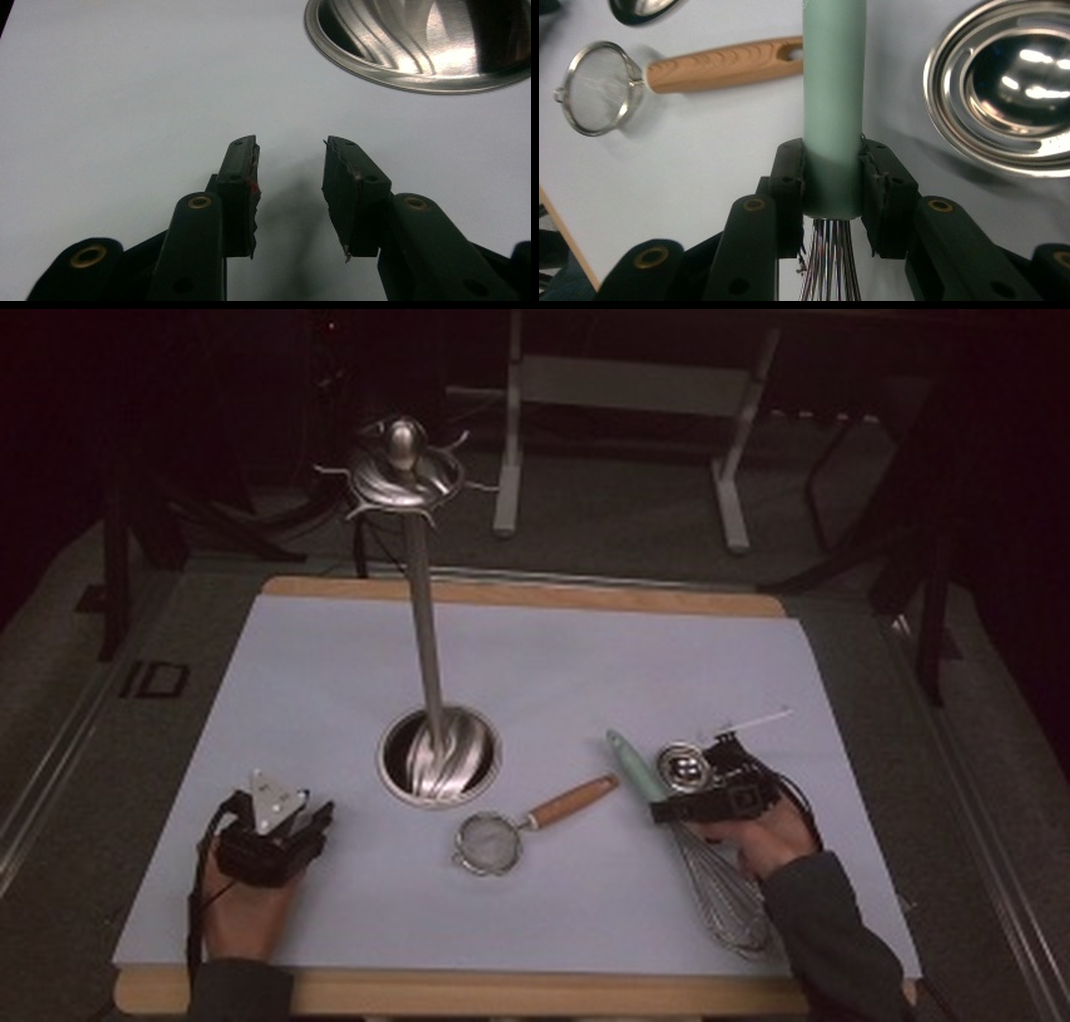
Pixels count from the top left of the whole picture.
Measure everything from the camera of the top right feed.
Tell me how far into the scene the whisk handle at (x=833, y=94) sits, measured from the camera. -> 3.5in.
Please identify which of the small metal bowl at (x=1001, y=94) and the wooden handle at (x=722, y=65) is nearest the camera. -> The small metal bowl.
Based on this photo, what's the distance between the small metal bowl at (x=1001, y=94) and the whisk handle at (x=833, y=94)? -> 2.7in.
Is point (x=642, y=79) more distant from the camera than 3.5in? Reply YES or NO. -> YES.
